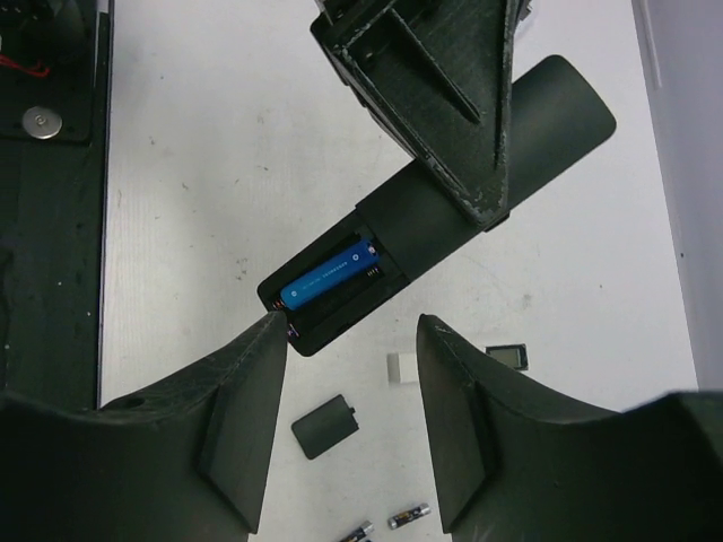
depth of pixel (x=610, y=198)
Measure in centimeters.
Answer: 59.0 cm
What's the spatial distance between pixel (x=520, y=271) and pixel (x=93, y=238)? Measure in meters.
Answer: 0.445 m
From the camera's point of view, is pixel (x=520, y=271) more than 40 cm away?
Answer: Yes
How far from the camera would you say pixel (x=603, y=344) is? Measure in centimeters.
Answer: 54.3 cm
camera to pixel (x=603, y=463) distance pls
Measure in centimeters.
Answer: 4.4 cm
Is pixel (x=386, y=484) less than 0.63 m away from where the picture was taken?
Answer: Yes
